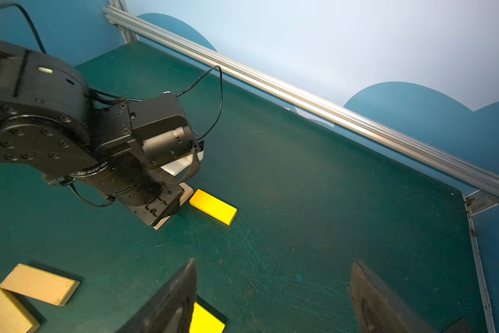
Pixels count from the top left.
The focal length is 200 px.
axial distance tip to the yellow bar located at [203, 200] (centimetres)	26.6
fingers-to-yellow block located at [42, 285] vertical offset, tool frame (centimetres; use signs: + is down)	18.6
gripper lateral delta to the yellow block located at [42, 285] (centimetres; use signs: + is left)	33.8
L/R of the yellow bar located at [203, 200] w.r.t. gripper	left
